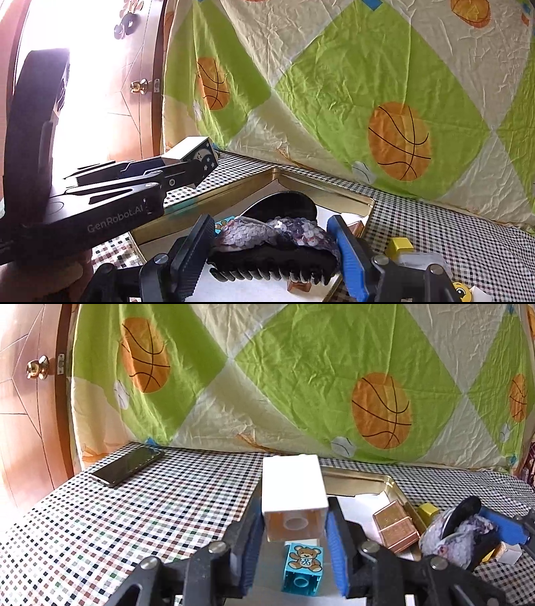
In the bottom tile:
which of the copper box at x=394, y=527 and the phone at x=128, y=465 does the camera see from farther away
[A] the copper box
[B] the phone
[B]
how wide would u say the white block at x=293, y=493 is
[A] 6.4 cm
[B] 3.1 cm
[B]
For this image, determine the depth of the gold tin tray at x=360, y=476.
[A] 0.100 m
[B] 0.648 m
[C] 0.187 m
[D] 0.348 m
[D]
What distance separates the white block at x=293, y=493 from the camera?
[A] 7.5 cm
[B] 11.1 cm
[B]
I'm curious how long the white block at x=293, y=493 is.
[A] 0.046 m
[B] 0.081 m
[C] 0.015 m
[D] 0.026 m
[A]
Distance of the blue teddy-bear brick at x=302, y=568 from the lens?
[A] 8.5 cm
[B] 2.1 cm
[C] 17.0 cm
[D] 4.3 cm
[C]
